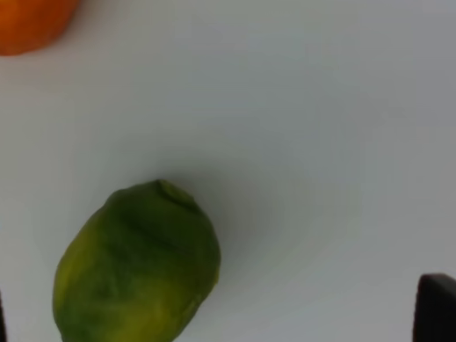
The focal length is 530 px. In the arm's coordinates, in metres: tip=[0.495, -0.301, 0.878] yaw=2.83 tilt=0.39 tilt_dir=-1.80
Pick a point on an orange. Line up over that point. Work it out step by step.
Orange: pixel (7, 6)
Where the gripper would land: (210, 244)
Gap right in the image ~ -0.082 m
Gap up in the image ~ 0.100 m
Image right, in the arm's axes = (cos(yaw), sin(yaw)) = (cos(2.83), sin(2.83)) = (-0.952, 0.307)
Image up, in the arm's axes = (-sin(yaw), cos(yaw)) = (-0.307, -0.952)
Move = gap right * image right + gap up * image up = -0.082 * (-0.952, 0.307) + 0.100 * (-0.307, -0.952) = (0.047, -0.120) m
New position = tip + move = (0.495, -0.301) + (0.047, -0.120) = (0.542, -0.421) m
Length of the move = sqrt(0.047**2 + (-0.120)**2) = 0.129 m
Lined up before moving (within 0.02 m)? 0.129 >= 0.02, so no
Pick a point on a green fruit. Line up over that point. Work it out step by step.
Green fruit: pixel (137, 272)
Where the gripper would land: (210, 244)
Gap right in the image ~ -0.029 m
Gap up in the image ~ -0.008 m
Image right, in the arm's axes = (cos(yaw), sin(yaw)) = (cos(2.83), sin(2.83)) = (-0.952, 0.307)
Image up, in the arm's axes = (-sin(yaw), cos(yaw)) = (-0.307, -0.952)
Move = gap right * image right + gap up * image up = -0.029 * (-0.952, 0.307) + (-0.008) * (-0.307, -0.952) = (0.030, -0.001) m
New position = tip + move = (0.495, -0.301) + (0.030, -0.001) = (0.525, -0.302) m
Length of the move = sqrt(0.030**2 + (-0.001)**2) = 0.030 m
Lined up before moving (within 0.02 m)? 0.030 >= 0.02, so no
